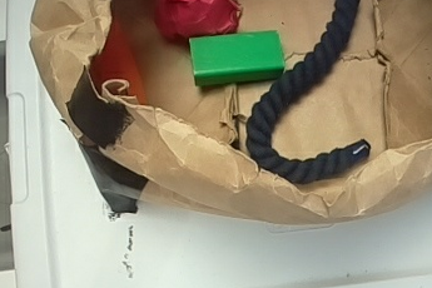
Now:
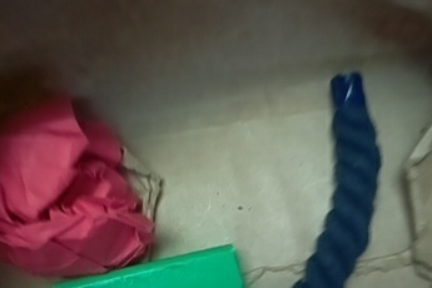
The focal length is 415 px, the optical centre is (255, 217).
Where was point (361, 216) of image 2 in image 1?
[347, 25]
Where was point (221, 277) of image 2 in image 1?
[270, 43]
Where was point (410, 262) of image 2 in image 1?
[374, 55]
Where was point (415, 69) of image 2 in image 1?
out of view
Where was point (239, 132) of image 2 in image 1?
out of view
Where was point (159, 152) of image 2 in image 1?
out of view
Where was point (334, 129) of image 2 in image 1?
out of view
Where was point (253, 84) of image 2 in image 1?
out of view
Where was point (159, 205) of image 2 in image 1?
[240, 19]
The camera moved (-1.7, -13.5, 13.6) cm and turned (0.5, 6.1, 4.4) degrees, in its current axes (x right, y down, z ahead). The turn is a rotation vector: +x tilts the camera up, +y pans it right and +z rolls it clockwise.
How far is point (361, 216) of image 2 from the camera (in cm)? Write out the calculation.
Match in image 1: (347, 25)
Lens distortion: small
Without the rotation = (347, 25) rotated by (-0.5, -6.1, -4.4) degrees = (287, 28)
Parallax in y = 28 − 216 = -188 px
Pixels from centre = 28 − 217 = -189 px
Depth = (focal length × move down − pixels from centre × move ahead) / parallax = (415 × (-13.5) − (-189) × 13.6) / (-188) = (-5602.5 − (-2570.4)) / (-188) = -3032.1 / (-188) = 16.1 cm
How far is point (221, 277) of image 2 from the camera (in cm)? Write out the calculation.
Match in image 1: (270, 43)
Lens distortion: small
Without the rotation = (270, 43) rotated by (-0.5, -6.1, -4.4) degrees = (213, 48)
Parallax in y = 48 − 277 = -229 px
Pixels from centre = 48 − 217 = -169 px
Depth = (focal length × move down − pixels from centre × move ahead) / parallax = (415 × (-13.5) − (-169) × 13.6) / (-229) = (-5602.5 − (-2298.4)) / (-229) = -3304.1 / (-229) = 14.4 cm
